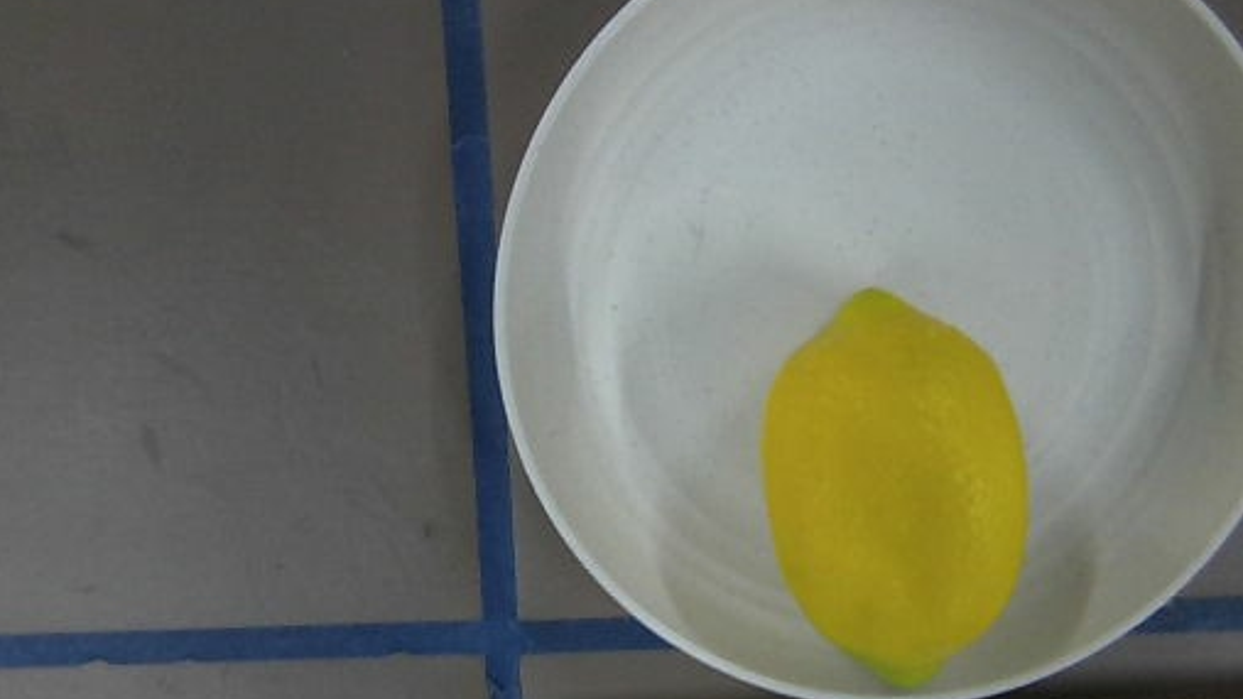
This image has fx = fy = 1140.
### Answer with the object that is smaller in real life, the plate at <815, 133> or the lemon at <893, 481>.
the lemon

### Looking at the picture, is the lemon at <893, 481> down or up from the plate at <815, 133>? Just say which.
down

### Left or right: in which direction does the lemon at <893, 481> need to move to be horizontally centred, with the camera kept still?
left

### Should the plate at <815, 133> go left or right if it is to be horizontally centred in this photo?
left

